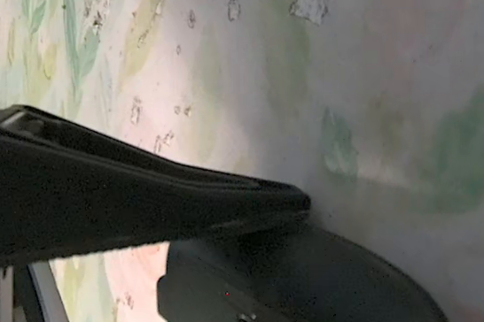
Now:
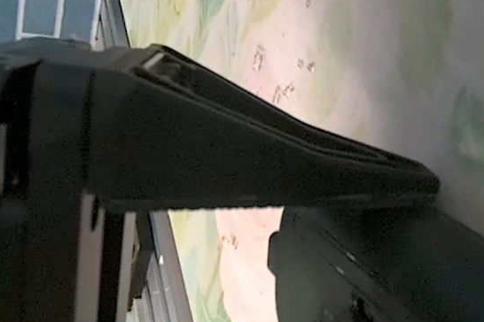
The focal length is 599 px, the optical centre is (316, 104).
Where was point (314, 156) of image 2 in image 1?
[185, 190]
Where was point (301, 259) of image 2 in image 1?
[189, 296]
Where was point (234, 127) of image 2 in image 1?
[106, 173]
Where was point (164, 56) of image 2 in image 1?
[25, 114]
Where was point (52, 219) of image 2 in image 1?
out of view
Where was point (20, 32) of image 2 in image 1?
out of view
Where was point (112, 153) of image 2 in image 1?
out of view
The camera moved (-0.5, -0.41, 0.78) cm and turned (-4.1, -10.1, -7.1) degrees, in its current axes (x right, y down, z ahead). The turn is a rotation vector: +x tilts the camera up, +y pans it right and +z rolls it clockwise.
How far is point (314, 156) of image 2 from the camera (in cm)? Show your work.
Same point in image 1: (185, 190)
Lens distortion: small, but non-square pixels can throw off triangulation
Depth by eye ≈ 12.8 cm
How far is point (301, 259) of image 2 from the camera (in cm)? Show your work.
Same point in image 1: (189, 296)
Lens distortion: small, but non-square pixels can throw off triangulation
Depth by eye ≈ 15.7 cm
